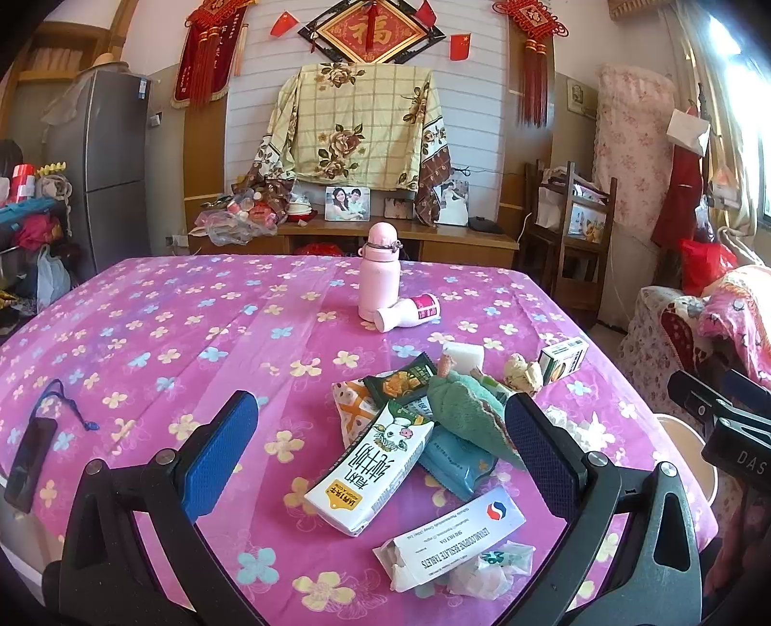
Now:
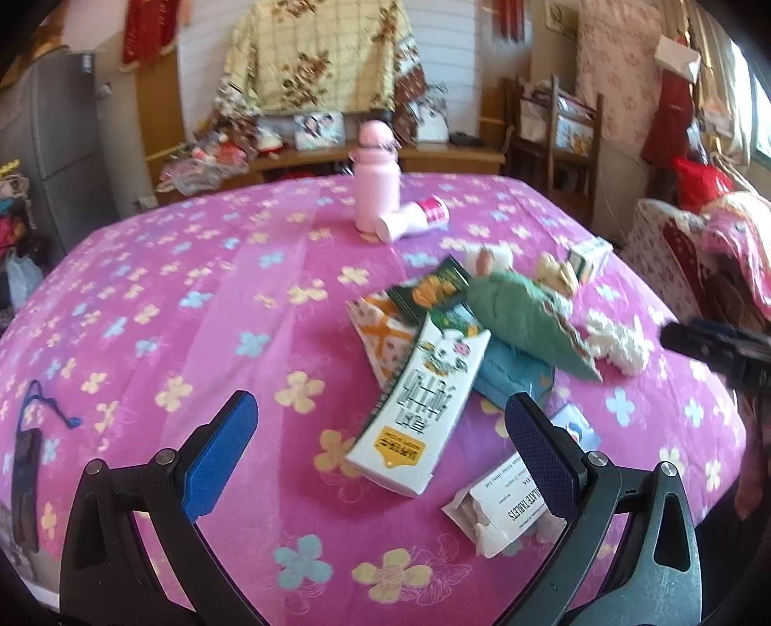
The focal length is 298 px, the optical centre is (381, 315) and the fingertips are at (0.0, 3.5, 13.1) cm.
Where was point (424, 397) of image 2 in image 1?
[369, 464]
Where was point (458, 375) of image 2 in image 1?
[399, 452]
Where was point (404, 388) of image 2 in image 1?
[356, 455]
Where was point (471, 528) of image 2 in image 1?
[390, 567]
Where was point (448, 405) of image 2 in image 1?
[385, 473]
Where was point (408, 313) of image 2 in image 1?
[377, 399]
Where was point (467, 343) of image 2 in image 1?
[412, 429]
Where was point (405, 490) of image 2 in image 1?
[345, 529]
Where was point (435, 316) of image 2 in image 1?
[392, 405]
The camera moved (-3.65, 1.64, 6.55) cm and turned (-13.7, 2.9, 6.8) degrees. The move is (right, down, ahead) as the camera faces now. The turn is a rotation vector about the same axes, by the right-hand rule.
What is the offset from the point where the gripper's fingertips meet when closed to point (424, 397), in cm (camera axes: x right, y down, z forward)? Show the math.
Match in image 1: (369, 464)
Lens distortion: small
Without the rotation = (369, 464) rotated by (13.7, -2.9, -6.8) degrees = (368, 385)
Parallax in x = 368 - 424 = -56 px
Pixels from centre = 368 - 381 = -13 px
Depth = (focal length × move right - pixels from centre × move ahead) / parallax = (298 × (-3.65) - (-13) × 6.55) / (-56) = (-1087.7 - (-85.15)) / (-56) = -1002.55 / (-56) = 17.9 cm
Right of the camera ≈ 2.7 cm
Down from the camera ≈ 5.1 cm
From the fingertips = (right, down, depth) - fingertips = (2.7, 5.1, 17.9) - (0.0, 3.5, 13.1) = (2.7, 1.6, 4.8) cm
Would closing now pinch that exact spot? no
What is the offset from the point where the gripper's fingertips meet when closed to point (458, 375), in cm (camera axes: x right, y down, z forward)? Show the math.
Match in image 1: (399, 452)
Lens distortion: small
Without the rotation = (399, 452) rotated by (13.7, -2.9, -6.8) degrees = (394, 371)
Parallax in x = 394 - 458 = -64 px
Pixels from centre = 394 - 381 = 13 px
Depth = (focal length × move right - pixels from centre × move ahead) / parallax = (298 × (-3.65) - 13 × 6.55) / (-64) = (-1087.7 - 85.15) / (-64) = -1172.85 / (-64) = 18.3 cm
Right of the camera ≈ 5.0 cm
Down from the camera ≈ 3.9 cm
From the fingertips = (right, down, depth) - fingertips = (5.0, 3.9, 18.3) - (0.0, 3.5, 13.1) = (5.0, 0.4, 5.2) cm
Would closing now pinch that exact spot? no
